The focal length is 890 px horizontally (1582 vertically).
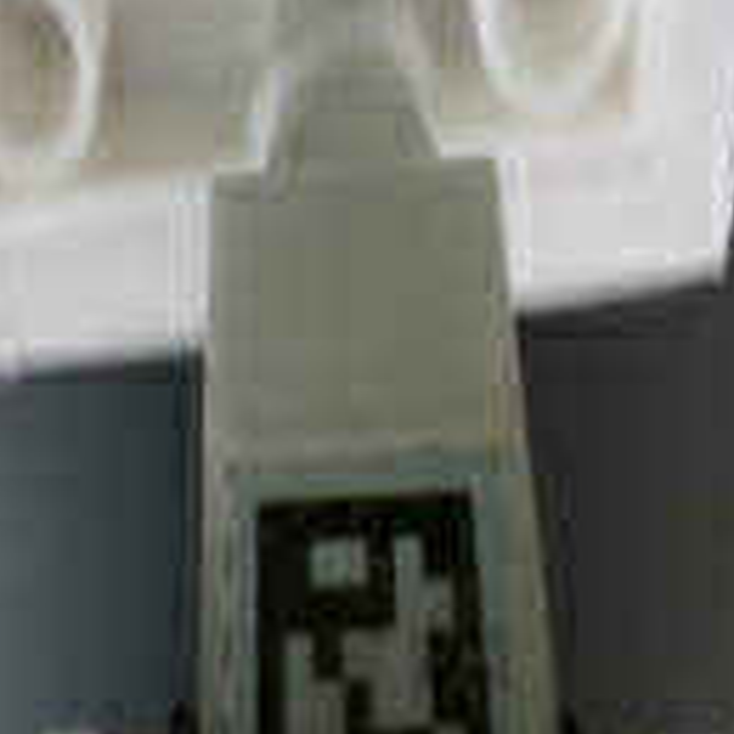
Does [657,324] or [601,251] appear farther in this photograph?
[657,324]

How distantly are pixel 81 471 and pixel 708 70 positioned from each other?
0.576ft

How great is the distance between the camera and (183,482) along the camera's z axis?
0.26m

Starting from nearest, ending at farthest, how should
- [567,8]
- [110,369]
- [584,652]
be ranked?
[567,8], [110,369], [584,652]

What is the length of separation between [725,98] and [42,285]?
156 mm

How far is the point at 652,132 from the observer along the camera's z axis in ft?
0.67

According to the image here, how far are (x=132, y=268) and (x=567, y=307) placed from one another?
12.0cm

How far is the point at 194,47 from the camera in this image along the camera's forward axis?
21.5 cm

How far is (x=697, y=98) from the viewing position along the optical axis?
0.20 meters

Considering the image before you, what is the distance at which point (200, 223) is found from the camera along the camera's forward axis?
20.9 cm

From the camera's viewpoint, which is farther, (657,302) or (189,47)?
(657,302)

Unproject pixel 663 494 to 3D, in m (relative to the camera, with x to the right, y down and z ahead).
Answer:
(0.090, 0.022, 0.280)

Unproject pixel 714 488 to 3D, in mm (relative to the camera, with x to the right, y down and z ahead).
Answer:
(106, 21, 281)

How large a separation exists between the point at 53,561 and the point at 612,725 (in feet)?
0.62

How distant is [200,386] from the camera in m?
0.25

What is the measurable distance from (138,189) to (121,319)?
0.060ft

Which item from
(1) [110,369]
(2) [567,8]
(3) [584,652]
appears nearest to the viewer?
(2) [567,8]

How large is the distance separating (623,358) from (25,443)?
17.2 cm

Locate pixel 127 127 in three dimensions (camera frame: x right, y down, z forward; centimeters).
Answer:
(-5.8, -3.2, 21.1)

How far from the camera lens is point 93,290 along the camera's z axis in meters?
0.21

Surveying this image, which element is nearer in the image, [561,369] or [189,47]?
[189,47]

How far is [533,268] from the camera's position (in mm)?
212

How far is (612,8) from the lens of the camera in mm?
193
